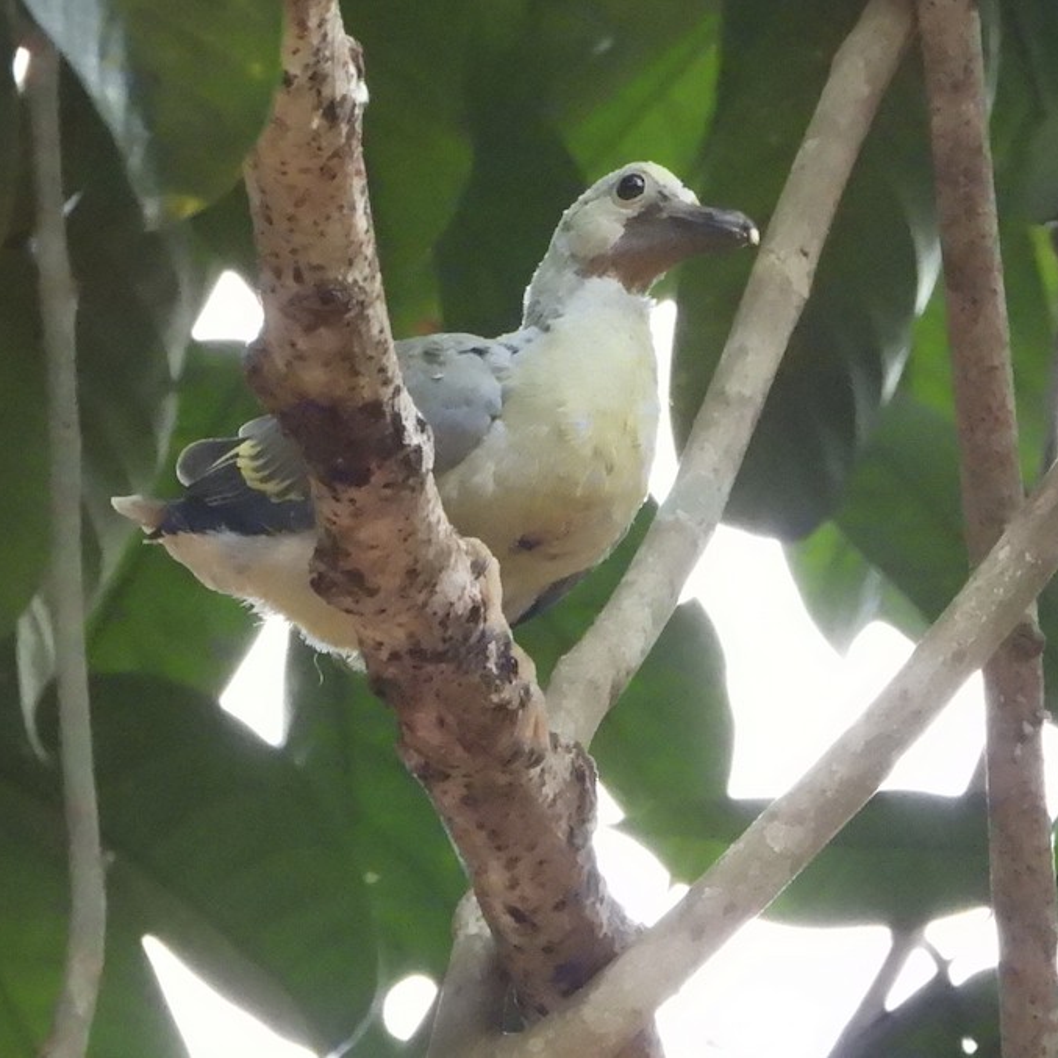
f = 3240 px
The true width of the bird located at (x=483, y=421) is 0.094 metres.
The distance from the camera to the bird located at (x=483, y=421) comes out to 1.050 metres.
